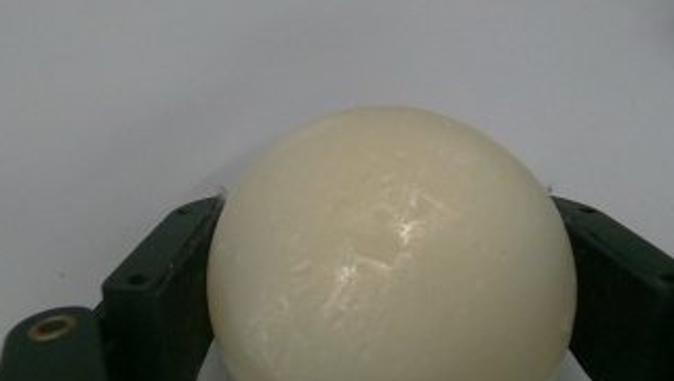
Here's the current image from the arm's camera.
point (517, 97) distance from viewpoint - 136 millimetres
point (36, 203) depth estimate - 119 millimetres
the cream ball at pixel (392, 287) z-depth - 68 millimetres
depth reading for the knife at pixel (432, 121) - Not in the image
